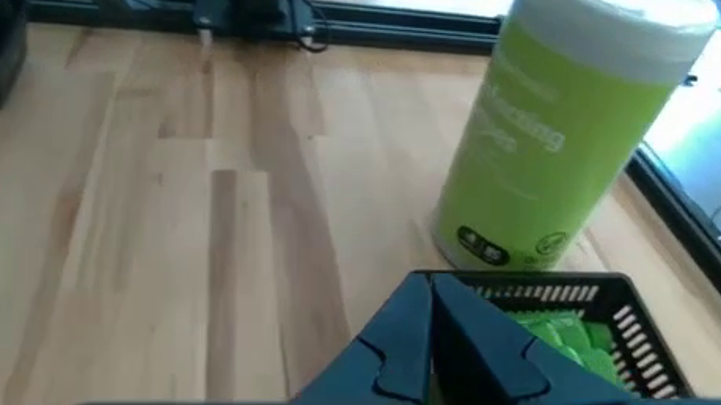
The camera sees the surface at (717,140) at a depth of 229.6 cm.
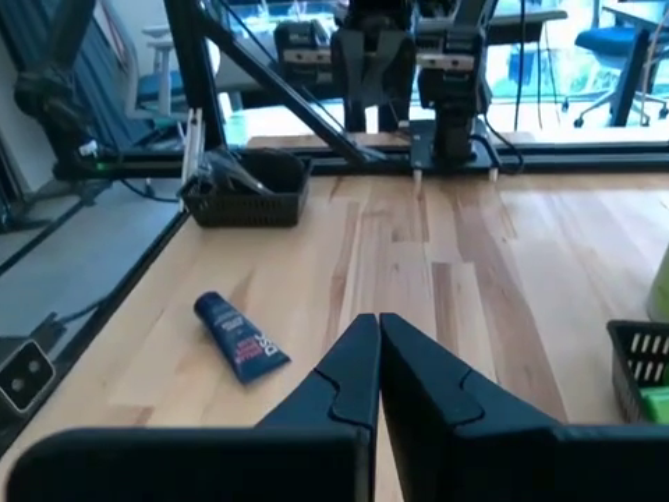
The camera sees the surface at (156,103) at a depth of 244.7 cm.
